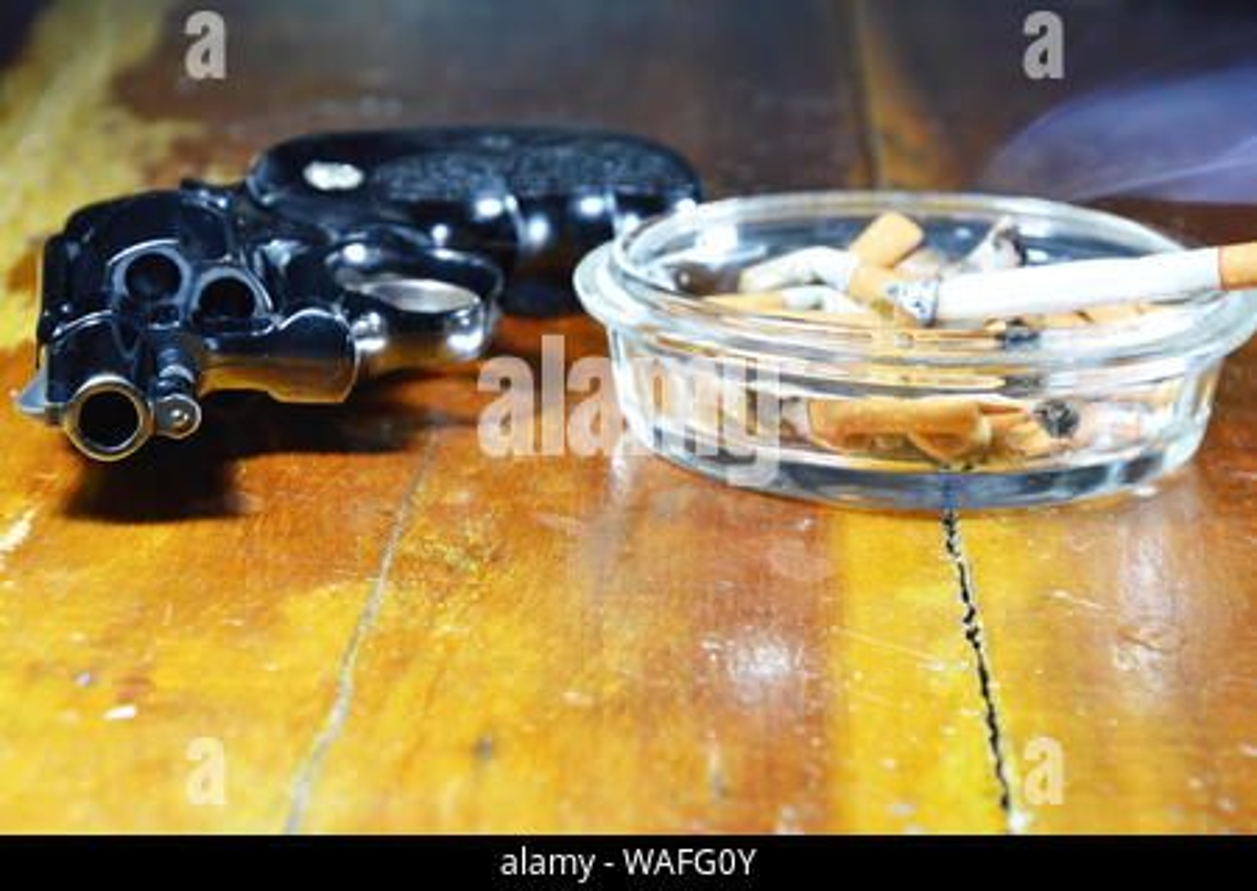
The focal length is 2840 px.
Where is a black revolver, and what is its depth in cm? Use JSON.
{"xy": [322, 272], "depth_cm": 48.8}
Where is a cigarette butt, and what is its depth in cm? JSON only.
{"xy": [892, 417], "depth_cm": 45.0}
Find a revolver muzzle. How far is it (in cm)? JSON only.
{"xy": [107, 417], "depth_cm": 44.8}
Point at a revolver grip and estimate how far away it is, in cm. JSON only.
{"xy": [481, 194], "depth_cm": 54.6}
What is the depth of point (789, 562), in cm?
43.7
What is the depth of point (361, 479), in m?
0.469
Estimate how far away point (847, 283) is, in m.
0.495
